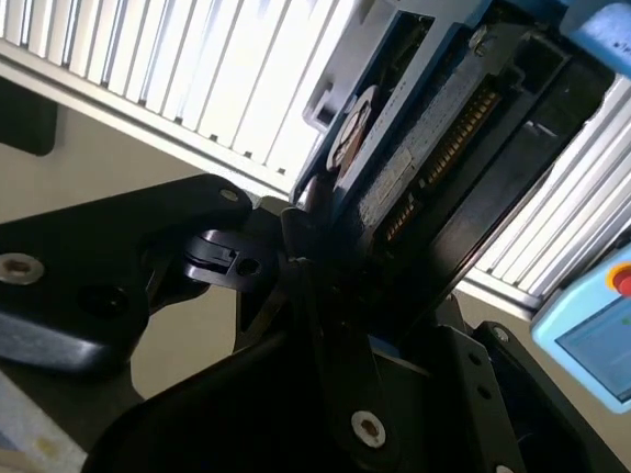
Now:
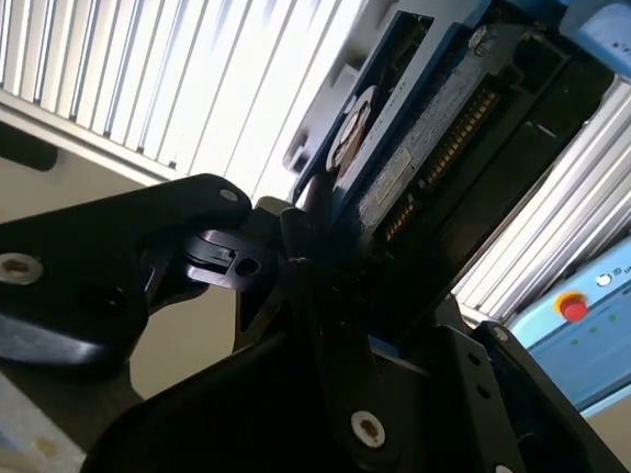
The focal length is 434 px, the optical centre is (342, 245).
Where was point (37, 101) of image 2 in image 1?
[25, 45]
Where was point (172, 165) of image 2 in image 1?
[178, 120]
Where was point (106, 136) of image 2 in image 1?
[104, 86]
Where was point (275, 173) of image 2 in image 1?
[294, 131]
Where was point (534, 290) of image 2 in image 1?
[580, 264]
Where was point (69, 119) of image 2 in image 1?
[62, 66]
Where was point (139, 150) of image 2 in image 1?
[141, 103]
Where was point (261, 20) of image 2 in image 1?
out of view
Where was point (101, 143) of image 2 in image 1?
[97, 94]
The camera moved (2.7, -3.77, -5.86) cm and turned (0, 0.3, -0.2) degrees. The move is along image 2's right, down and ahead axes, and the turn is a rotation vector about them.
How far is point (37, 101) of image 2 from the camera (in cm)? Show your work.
Same point in image 1: (25, 45)
Lens distortion: small
With the camera's turn undone = (25, 45) rotated by (0, -0.3, 0.2) degrees = (22, 43)
Disparity in y = 43 − 101 = -58 px
Pixels from centre = 43 − 245 = -202 px
Depth = (focal length × move down − pixels from centre × move ahead) / disparity = (434 × (-3.77) − (-202) × (-5.86)) / (-58) = (-1636.18 − 1183.72) / (-58) = -2819.9 / (-58) = 48.6 cm
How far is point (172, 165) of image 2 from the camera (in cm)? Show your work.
Same point in image 1: (178, 120)
Lens distortion: small
With the camera's turn undone = (178, 120) rotated by (0, -0.3, 0.2) degrees = (176, 119)
Disparity in y = 119 − 165 = -46 px
Pixels from centre = 119 − 245 = -126 px
Depth = (focal length × move down − pixels from centre × move ahead) / disparity = (434 × (-3.77) − (-126) × (-5.86)) / (-46) = (-1636.18 − 738.36) / (-46) = -2374.54 / (-46) = 51.6 cm
